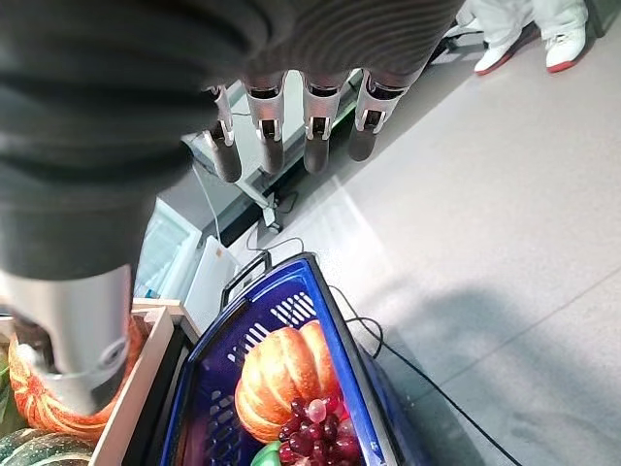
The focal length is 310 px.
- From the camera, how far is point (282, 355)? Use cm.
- 46 cm.
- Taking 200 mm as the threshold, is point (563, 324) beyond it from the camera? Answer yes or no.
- Yes.
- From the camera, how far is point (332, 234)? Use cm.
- 119 cm.
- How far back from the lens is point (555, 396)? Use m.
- 0.47 m.
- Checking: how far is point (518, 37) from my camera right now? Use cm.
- 111 cm.
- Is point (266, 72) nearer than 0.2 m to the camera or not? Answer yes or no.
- Yes.
